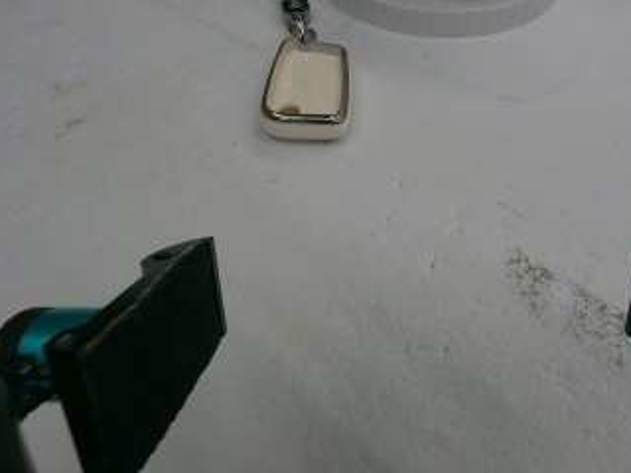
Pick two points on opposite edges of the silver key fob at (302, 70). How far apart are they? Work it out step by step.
True size ≈ 3.9 cm
Edge pixels: (269, 70), (350, 70)
Size in the image = 350 − 269 = 81 px
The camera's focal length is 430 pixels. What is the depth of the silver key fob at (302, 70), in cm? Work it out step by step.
Distance = focal length × true size / size in the image = 430 × 3.9 / 81 = 20.7 cm
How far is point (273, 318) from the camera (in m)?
0.151
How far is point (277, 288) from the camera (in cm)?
15.7
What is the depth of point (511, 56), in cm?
24.0
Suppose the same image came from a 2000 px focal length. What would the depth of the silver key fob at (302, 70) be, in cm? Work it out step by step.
Distance = focal length × true size / size in the image = 2000 × 3.9 / 81 = 96.3 cm
